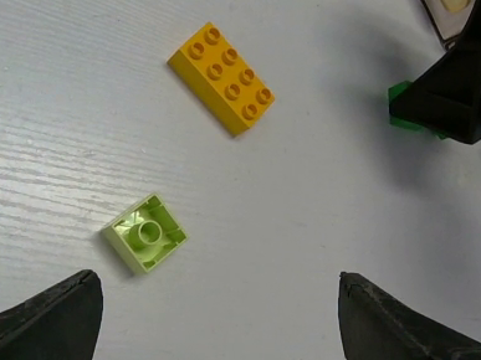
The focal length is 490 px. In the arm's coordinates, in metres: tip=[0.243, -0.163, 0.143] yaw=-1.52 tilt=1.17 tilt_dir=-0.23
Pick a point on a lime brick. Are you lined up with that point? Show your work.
Lime brick: at (146, 236)
Going straight down, the gripper lands at: (92, 301)
Gap right in the picture ~ 0.023 m
Gap up in the picture ~ 0.035 m
Picture right, in the arm's axes = (cos(yaw), sin(yaw)) = (cos(-1.52), sin(-1.52)) = (0.051, -0.999)
Picture up, in the arm's axes = (-sin(yaw), cos(yaw)) = (0.999, 0.051)
Move = gap right * picture right + gap up * picture up = 0.023 * (0.051, -0.999) + 0.035 * (0.999, 0.051) = (0.036, -0.021) m
Goal = tip + move = (0.243, -0.163) + (0.036, -0.021) = (0.279, -0.184) m
Length of the move = sqrt(0.036**2 + (-0.021)**2) = 0.042 m
Lined up (within 0.02 m)? 0.042 >= 0.02, so no
